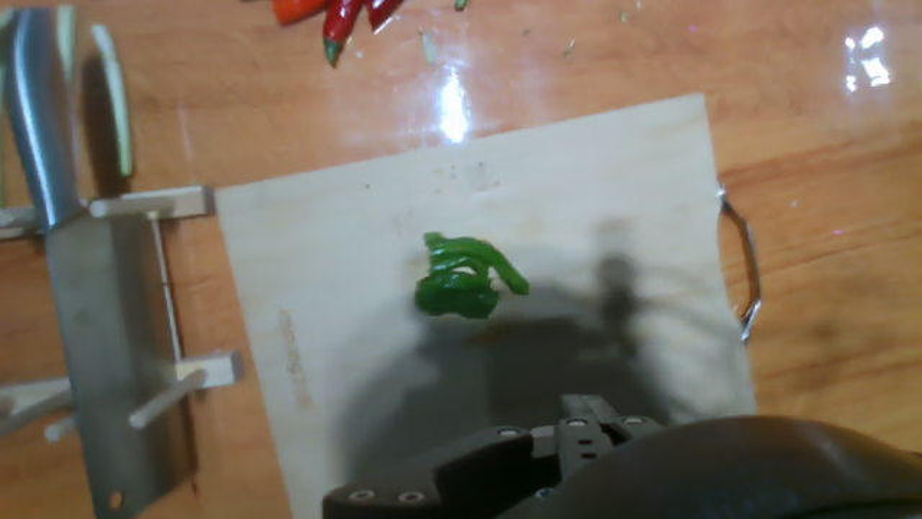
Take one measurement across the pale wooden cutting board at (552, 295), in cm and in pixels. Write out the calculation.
True size: about 32.3 cm
Endpoints: (255, 356), (719, 262)
Size in pixels = sqrt((719 - 255)^2 + (356 - 262)^2) = 473 px
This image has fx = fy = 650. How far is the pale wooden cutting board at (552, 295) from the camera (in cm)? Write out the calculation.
Depth = focal length * true size / size in pixels = 650 * 32.3 / 473 = 44.4 cm
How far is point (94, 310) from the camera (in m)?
0.370
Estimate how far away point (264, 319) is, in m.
0.438
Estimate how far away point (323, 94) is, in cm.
44.3
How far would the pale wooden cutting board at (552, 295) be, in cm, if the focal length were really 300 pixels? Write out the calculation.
Depth = focal length * true size / size in pixels = 300 * 32.3 / 473 = 20.5 cm
